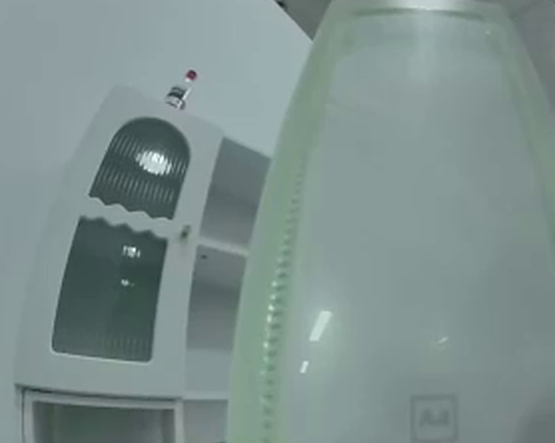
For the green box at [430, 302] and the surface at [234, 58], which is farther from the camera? the surface at [234, 58]
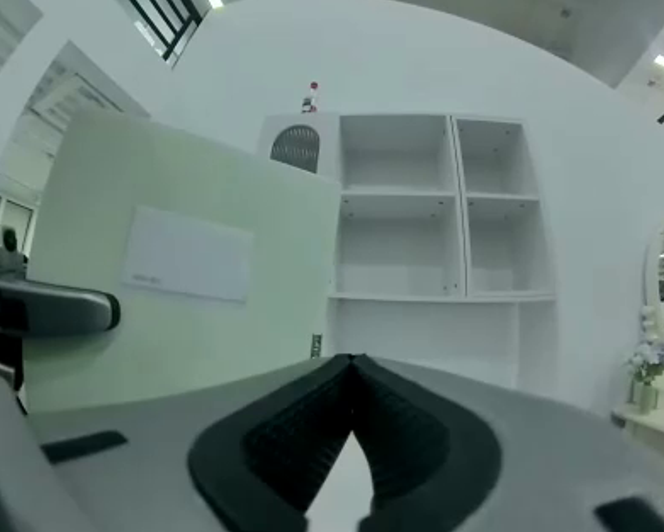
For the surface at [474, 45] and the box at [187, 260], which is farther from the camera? the surface at [474, 45]
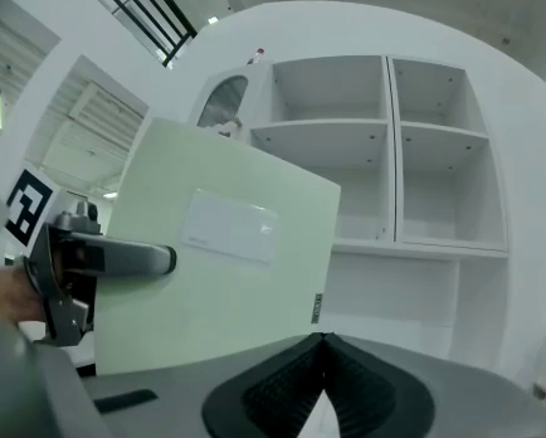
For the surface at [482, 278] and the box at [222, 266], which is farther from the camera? the surface at [482, 278]
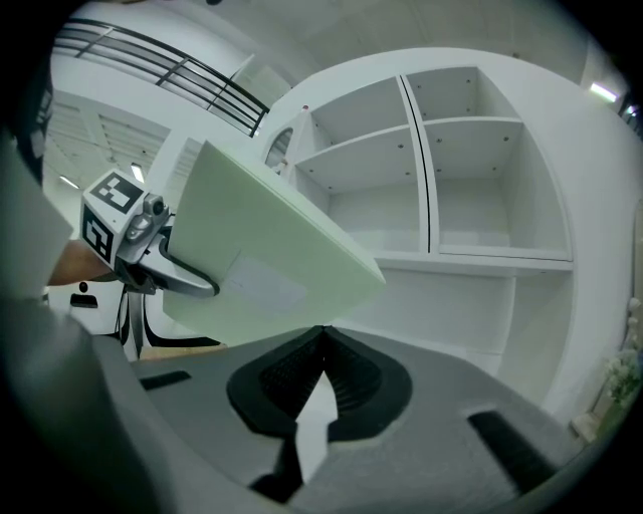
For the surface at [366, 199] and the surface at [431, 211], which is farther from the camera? the surface at [366, 199]
